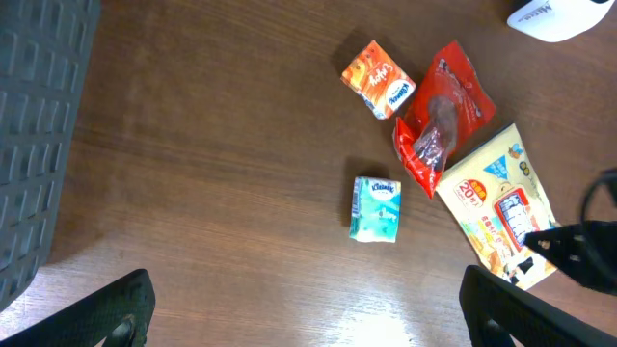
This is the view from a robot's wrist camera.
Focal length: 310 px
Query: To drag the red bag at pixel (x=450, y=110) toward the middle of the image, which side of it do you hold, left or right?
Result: left
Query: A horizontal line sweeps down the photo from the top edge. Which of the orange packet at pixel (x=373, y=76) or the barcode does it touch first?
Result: the orange packet
